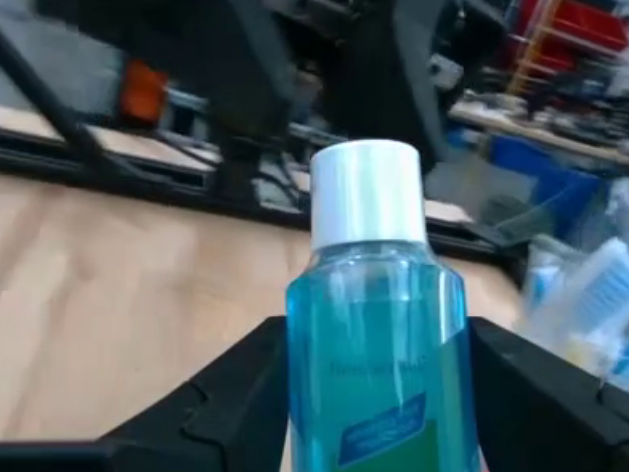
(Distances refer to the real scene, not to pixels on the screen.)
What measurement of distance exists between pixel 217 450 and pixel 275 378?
0.026 m

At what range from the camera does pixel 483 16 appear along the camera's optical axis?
18.4 centimetres

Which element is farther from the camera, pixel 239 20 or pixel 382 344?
pixel 239 20

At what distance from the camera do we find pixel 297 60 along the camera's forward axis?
0.183m

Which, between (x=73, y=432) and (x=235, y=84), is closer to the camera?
(x=235, y=84)

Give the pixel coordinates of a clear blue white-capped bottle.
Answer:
[369, 357]

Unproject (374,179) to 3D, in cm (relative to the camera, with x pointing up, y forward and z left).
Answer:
(1.0, 9.6, -1.1)

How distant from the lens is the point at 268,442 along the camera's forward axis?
0.081m

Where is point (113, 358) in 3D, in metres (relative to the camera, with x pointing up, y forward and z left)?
(-0.086, 0.363, 0.141)

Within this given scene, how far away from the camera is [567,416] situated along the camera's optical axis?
6.5cm

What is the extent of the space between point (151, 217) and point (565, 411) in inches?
20.59

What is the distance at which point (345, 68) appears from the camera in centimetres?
17.3

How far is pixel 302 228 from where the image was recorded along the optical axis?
0.619m

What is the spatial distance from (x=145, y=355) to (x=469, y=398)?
328mm

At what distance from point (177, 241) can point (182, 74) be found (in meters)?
0.409

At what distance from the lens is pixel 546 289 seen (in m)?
0.238

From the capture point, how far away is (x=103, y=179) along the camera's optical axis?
21.92 inches

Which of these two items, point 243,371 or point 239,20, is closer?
point 243,371
